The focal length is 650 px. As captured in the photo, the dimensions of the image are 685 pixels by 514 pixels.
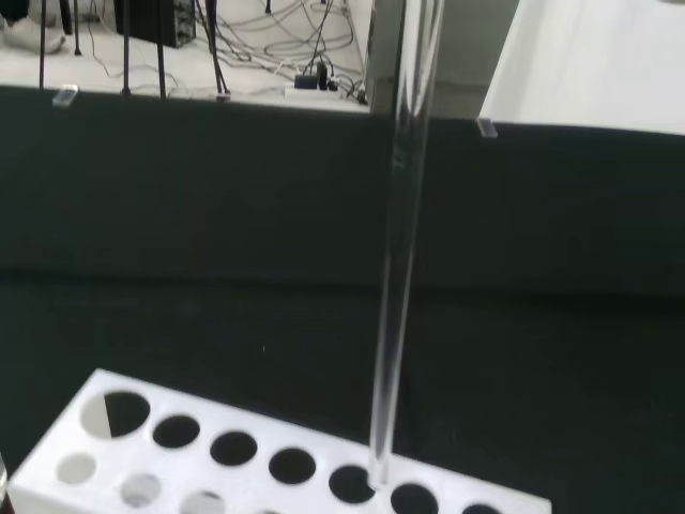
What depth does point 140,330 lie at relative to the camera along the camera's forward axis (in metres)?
0.474

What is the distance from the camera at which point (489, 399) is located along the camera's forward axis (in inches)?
18.05

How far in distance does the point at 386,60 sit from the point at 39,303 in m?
1.837

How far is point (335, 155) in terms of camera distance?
713mm

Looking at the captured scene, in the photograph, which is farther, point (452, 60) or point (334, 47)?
point (334, 47)

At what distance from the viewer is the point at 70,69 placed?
2511 mm

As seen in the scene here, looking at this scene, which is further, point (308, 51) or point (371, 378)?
point (308, 51)

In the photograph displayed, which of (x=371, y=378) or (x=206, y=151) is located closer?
(x=371, y=378)

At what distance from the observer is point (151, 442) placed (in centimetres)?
29.9

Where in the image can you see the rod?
(402, 245)

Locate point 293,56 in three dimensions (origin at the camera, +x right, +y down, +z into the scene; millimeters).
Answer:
(-222, -865, 2809)

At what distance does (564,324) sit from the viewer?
0.532 m

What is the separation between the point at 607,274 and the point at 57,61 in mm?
2501

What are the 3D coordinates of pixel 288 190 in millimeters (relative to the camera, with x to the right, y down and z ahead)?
(-57, -67, 646)

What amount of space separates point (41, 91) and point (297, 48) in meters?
2.249

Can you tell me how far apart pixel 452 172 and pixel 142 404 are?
1.533 ft

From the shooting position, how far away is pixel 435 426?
43.5 centimetres

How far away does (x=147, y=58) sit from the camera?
103.59 inches
